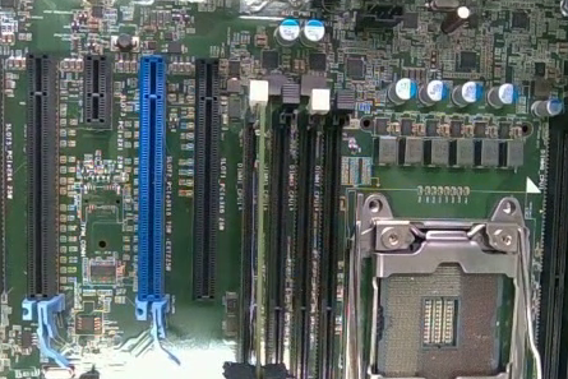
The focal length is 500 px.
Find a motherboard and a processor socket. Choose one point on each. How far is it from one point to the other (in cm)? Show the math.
Motherboard: pixel (133, 171), depth ≈ 19.5 cm
Processor socket: pixel (439, 343), depth ≈ 20.5 cm
Difference across the image ≈ 14.1 cm
Depth difference = 20.5 - 19.5 = 1.0 cm
Straight-line distance = √(difference across the image² + depth difference²) = √(14.1² + 1.0²) = 14.1 cm
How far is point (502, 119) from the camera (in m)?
0.204
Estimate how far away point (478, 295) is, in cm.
20.5
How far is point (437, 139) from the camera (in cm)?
19.8
